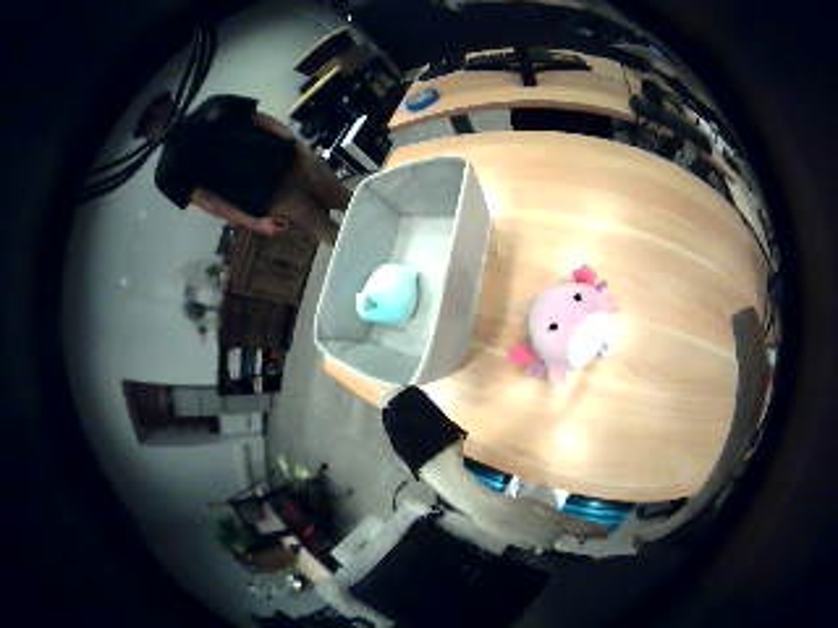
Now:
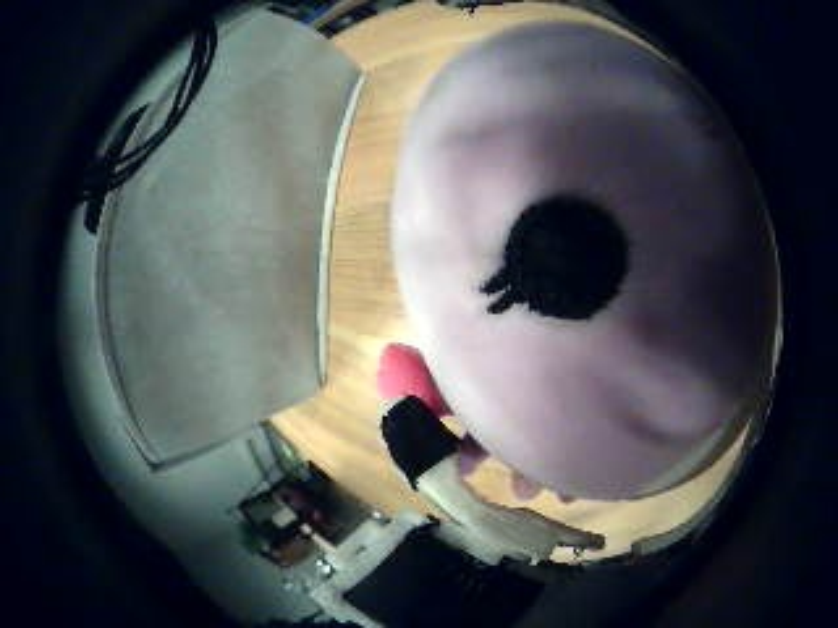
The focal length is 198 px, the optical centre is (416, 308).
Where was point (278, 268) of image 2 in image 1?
[468, 314]
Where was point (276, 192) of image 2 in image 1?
[473, 285]
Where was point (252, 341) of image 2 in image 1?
[458, 339]
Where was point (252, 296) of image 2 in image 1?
[462, 323]
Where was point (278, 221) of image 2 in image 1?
[471, 296]
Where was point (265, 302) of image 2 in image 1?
[463, 326]
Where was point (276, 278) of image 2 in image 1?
[467, 318]
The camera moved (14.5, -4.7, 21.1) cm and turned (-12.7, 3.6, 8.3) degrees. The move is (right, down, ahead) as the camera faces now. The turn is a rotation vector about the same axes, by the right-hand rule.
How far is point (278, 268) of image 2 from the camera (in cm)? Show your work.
In image 1: (468, 314)
Lens distortion: too large to triangulate
Depth by eye ≈ 10.6 cm
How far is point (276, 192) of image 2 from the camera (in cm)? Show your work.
In image 1: (473, 285)
Lens distortion: too large to triangulate
Depth by eye ≈ 9.2 cm
